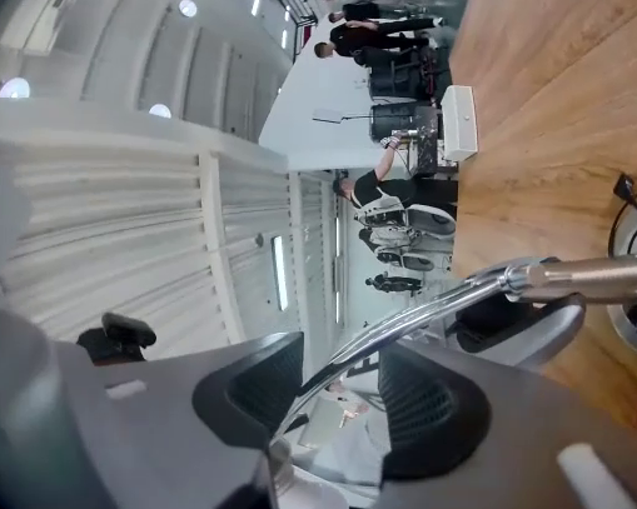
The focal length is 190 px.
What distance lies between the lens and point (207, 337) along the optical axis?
2.083m

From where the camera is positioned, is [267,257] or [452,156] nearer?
[452,156]

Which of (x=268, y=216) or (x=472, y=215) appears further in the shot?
(x=268, y=216)

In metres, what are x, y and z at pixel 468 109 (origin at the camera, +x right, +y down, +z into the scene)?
(0.494, -0.496, 0.415)

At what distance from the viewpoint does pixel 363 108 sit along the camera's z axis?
2687 mm

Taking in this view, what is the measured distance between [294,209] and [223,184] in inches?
67.75

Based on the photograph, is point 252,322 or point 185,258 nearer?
point 185,258

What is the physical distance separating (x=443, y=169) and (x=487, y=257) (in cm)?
111.2

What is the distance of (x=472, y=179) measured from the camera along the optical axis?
0.512 metres

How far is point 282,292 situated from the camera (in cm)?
297.3

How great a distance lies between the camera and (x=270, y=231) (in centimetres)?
323.2

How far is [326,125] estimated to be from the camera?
9.562ft

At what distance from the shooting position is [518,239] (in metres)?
0.289

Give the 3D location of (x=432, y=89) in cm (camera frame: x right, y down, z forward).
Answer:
(162.1, -248.3, 191.8)

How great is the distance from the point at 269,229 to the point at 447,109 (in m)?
2.994

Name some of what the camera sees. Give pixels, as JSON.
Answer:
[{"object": "shade", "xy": [323, 490]}]

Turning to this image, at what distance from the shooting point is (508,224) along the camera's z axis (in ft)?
1.072

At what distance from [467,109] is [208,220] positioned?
2280 millimetres
